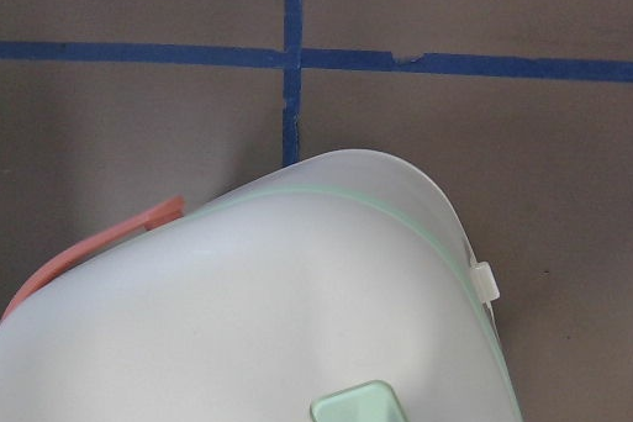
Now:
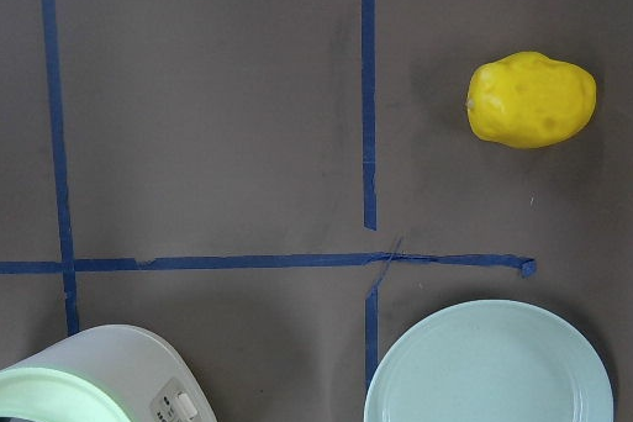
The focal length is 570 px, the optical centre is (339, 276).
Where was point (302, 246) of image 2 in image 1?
out of view
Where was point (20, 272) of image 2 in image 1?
[224, 63]
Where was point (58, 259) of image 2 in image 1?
[279, 47]
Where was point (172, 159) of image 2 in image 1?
out of view
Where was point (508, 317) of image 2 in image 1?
out of view
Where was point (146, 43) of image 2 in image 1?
out of view
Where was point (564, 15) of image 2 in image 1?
out of view
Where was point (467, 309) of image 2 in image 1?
out of view
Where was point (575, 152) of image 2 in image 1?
out of view
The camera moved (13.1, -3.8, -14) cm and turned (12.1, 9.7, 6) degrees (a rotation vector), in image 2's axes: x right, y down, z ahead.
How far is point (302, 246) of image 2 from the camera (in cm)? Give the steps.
Match in image 1: out of view, so can't triangulate
Estimated depth ≈ 45.9 cm
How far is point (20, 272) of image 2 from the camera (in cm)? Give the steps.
Match in image 1: (224, 63)
Lens distortion: small
Without the rotation = (224, 63) rotated by (-12.1, -9.7, -6) degrees = (112, 203)
Shift in x = 112 − 20 = 92 px
Pixels from centre = 112 − 339 = -227 px
Depth = (focal length × move right − pixels from centre × move ahead) / shift = (570 × 13.1 − (-227) × (-14)) / 92 = (7467 − 3178) / 92 = 4289 / 92 = 46.6 cm
